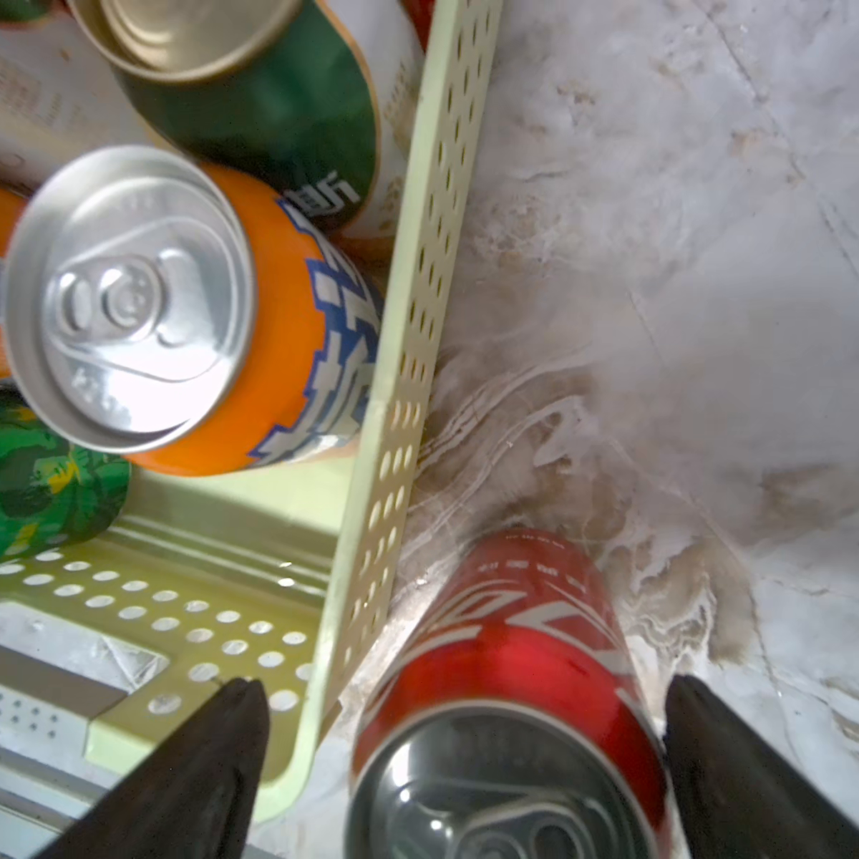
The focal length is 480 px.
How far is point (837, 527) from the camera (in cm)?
17.4
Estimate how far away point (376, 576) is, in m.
0.16
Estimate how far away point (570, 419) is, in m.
0.19
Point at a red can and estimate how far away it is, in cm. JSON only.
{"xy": [506, 759], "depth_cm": 8.0}
